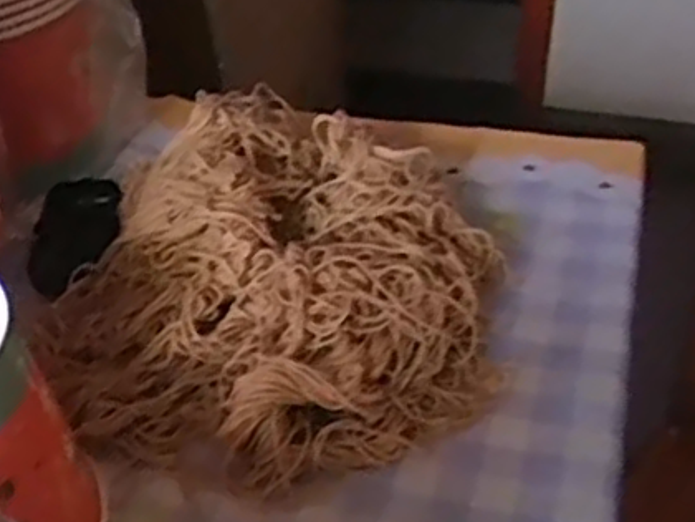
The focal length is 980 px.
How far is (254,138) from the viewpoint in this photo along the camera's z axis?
0.66 metres

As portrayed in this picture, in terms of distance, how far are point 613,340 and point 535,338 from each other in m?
0.04

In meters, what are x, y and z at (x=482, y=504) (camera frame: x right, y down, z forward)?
(0.069, 0.125, 0.503)

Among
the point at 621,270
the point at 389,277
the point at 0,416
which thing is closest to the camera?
the point at 0,416

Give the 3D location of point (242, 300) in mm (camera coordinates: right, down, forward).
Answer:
(-59, 22, 546)

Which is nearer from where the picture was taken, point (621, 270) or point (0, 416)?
point (0, 416)

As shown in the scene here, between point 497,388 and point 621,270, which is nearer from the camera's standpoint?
point 497,388

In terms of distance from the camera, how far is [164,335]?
0.53 meters

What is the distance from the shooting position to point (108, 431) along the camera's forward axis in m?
0.52

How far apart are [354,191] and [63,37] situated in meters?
0.25

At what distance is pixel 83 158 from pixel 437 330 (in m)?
0.35

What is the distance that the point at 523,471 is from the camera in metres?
0.52

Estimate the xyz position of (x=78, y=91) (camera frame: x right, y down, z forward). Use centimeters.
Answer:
(-20.2, -12.7, 73.1)

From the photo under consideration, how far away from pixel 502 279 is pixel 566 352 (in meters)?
0.06

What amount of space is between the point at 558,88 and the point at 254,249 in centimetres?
155.8

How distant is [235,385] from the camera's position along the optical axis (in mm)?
500

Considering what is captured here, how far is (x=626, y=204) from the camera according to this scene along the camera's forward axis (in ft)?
2.33

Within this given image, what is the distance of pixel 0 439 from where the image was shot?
413 millimetres

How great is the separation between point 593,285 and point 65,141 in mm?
393

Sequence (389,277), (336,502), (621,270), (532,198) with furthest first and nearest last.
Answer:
1. (532,198)
2. (621,270)
3. (389,277)
4. (336,502)

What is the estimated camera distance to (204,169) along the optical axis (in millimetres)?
614

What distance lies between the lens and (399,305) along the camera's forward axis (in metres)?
0.53

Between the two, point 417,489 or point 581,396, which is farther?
point 581,396
